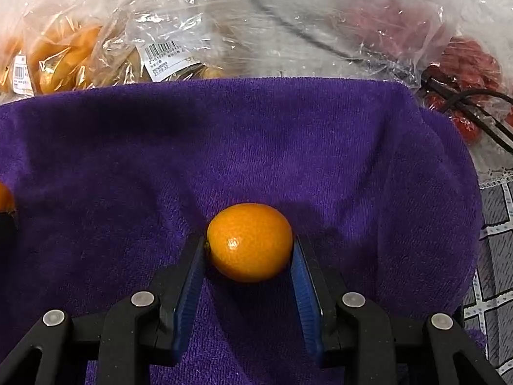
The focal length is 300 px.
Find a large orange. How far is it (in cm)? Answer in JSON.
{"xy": [248, 238], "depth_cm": 10.5}
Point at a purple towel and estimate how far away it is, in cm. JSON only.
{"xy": [111, 174], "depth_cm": 16.2}
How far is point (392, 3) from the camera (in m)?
0.127
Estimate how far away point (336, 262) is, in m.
0.125
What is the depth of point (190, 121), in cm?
15.9
